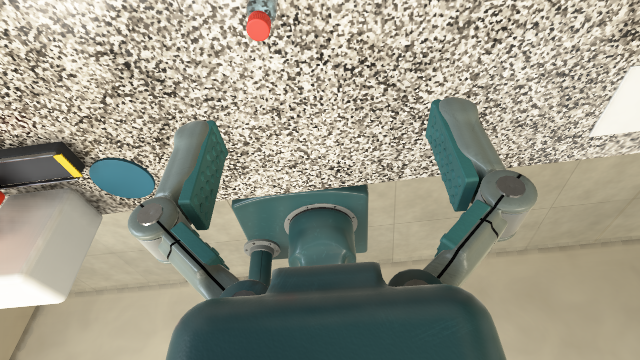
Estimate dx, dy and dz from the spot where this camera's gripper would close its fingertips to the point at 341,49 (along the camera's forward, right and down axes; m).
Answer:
(0.321, 0.026, -0.147)

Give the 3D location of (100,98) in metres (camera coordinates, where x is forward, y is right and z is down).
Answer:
(0.483, -0.307, -0.114)

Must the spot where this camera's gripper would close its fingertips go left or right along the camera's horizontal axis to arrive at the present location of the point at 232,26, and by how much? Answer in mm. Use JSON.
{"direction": "left", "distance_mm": 106}

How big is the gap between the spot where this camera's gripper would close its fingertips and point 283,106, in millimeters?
399

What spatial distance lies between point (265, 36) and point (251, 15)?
2.2cm

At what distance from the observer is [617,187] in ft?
6.88

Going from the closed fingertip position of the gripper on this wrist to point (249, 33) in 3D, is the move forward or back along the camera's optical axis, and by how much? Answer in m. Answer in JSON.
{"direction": "forward", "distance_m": 0.205}

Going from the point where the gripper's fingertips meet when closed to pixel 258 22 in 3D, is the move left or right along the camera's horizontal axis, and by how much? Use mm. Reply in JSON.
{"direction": "left", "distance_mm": 57}

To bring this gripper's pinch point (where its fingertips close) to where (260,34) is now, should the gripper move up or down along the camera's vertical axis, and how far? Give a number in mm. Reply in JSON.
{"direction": "up", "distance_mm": 118}

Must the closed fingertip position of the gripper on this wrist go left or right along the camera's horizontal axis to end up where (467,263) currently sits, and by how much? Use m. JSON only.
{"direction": "right", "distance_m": 0.032}

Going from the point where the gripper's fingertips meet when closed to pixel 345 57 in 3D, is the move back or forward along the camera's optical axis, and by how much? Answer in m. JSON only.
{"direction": "forward", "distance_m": 0.330}

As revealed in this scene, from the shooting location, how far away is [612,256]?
2.53 metres

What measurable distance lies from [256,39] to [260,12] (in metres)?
0.03

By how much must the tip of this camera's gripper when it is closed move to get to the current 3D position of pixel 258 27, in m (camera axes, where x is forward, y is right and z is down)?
(0.201, -0.058, -0.122)

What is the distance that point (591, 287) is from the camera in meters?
2.41

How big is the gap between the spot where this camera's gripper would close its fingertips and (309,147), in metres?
0.45

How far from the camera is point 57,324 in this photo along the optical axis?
2.79 meters

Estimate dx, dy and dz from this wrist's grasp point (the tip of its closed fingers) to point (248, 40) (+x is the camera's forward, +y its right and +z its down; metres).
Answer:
(0.308, -0.089, -0.154)

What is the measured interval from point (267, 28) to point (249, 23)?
0.054 feet

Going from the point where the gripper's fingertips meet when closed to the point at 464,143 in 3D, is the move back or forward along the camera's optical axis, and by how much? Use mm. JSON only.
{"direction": "back", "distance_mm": 23}
